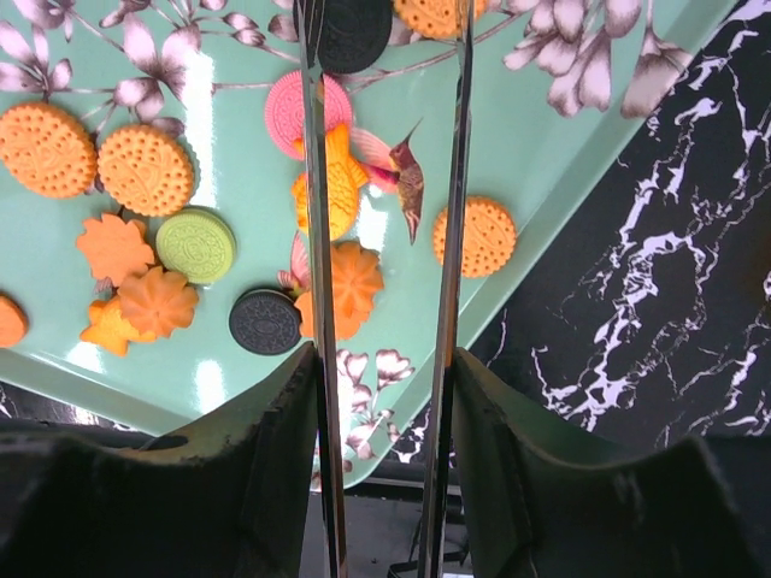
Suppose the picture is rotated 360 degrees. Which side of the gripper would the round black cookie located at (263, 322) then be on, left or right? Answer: left
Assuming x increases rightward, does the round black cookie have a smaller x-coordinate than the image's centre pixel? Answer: yes
